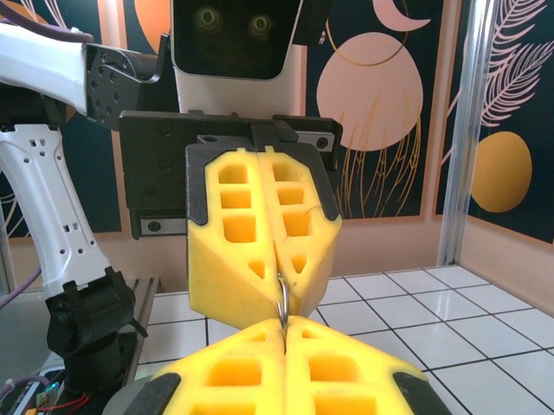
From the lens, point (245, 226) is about 0.109 metres away.
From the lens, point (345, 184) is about 0.796 metres away.
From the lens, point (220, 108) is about 0.156 metres away.
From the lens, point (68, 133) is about 0.643 metres away.
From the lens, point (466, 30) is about 0.762 metres away.
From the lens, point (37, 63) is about 0.301 metres away.
